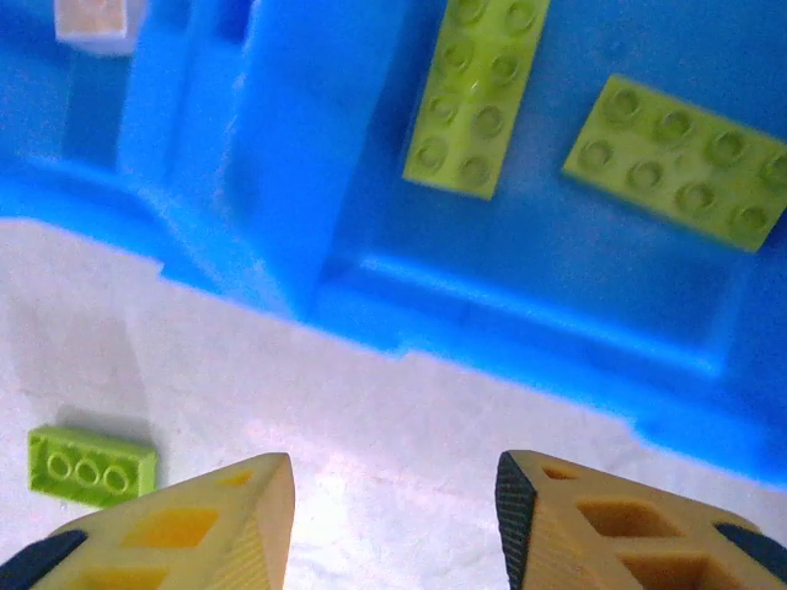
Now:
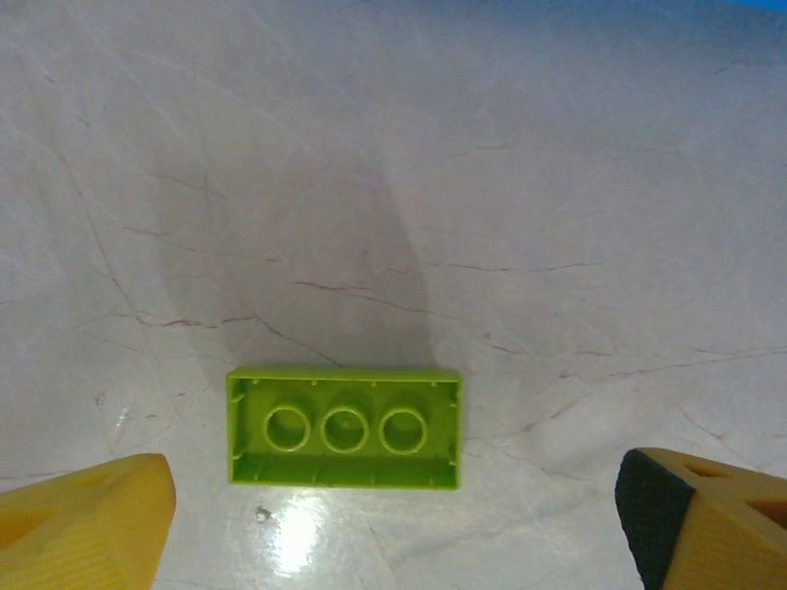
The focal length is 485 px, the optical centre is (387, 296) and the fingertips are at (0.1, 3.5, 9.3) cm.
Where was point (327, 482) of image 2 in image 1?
[77, 499]
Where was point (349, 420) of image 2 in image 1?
[90, 469]
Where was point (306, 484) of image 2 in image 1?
[66, 498]
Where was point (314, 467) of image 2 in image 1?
[71, 490]
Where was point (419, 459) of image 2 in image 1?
[122, 496]
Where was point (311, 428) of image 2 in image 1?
[71, 468]
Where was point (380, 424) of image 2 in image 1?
[104, 474]
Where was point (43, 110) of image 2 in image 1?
out of view
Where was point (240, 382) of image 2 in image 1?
[35, 437]
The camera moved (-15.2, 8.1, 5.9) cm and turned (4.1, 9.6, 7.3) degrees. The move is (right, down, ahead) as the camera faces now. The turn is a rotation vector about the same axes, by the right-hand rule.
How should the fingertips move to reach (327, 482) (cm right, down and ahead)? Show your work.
Same point in image 1: (77, 499)
Lens distortion: small
With the camera's turn undone = (77, 499) rotated by (-4.1, -9.6, -7.3) degrees = (-31, 623)
Parallax in x = -31 - 327 = -358 px
Pixels from centre = -31 - 387 = -418 px
Depth = (focal length · move right - pixels from centre · move ahead) / parallax = (485 · (-15.2) - (-418) · 5.9) / (-358) = (-7372 - (-2466.2)) / (-358) = -4905.8 / (-358) = 13.7 cm
Right of the camera = (x - centre x) · depth / focal length = (327 - 387) · 13.7 / 485 = -1.7 cm
Down from the camera = (y - centre y) · depth / focal length = (482 - 296) · 13.7 / 485 = 5.3 cm
From the fingertips = (right, down, depth) - fingertips = (-1.7, 5.3, 13.7) - (0.1, 3.5, 9.3) = (-1.8, 1.8, 4.4) cm
Between the fingers? no
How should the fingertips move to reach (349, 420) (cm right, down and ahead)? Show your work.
Same point in image 1: (90, 469)
Lens distortion: small
With the camera's turn undone = (90, 469) rotated by (-4.1, -9.6, -7.3) degrees = (-16, 583)
Parallax in x = -16 - 349 = -365 px
Pixels from centre = -16 - 387 = -403 px
Depth = (focal length · move right - pixels from centre · move ahead) / parallax = (485 · (-15.2) - (-403) · 5.9) / (-365) = (-7372 - (-2377.7)) / (-365) = -4994.3 / (-365) = 13.7 cm
Right of the camera = (x - centre x) · depth / focal length = (349 - 387) · 13.7 / 485 = -1.1 cm
Down from the camera = (y - centre y) · depth / focal length = (420 - 296) · 13.7 / 485 = 3.5 cm
From the fingertips = (right, down, depth) - fingertips = (-1.1, 3.5, 13.7) - (0.1, 3.5, 9.3) = (-1.2, 0.0, 4.4) cm
Between the fingers? no
